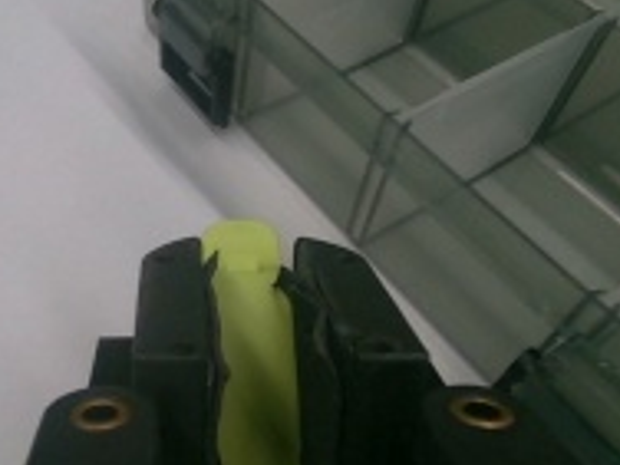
- Is the point at (519, 156) further back in the scene than the yellow-green stick at (255, 417)? Reply YES or NO.
- YES
- When you look at this photo, can you tell me which of the two, the point at (371, 57) or the point at (526, 67), is positioned farther away from the camera that took it?
- the point at (371, 57)
- Depth to the point at (605, 54), please.
- 17.6 cm
- Pick the farther one: the point at (54, 150) or the point at (427, 34).
- the point at (427, 34)
- depth of the point at (512, 186)
- 19.4 cm
- how far is it the yellow-green stick at (255, 417) to the point at (526, 67)
- 10.5 cm
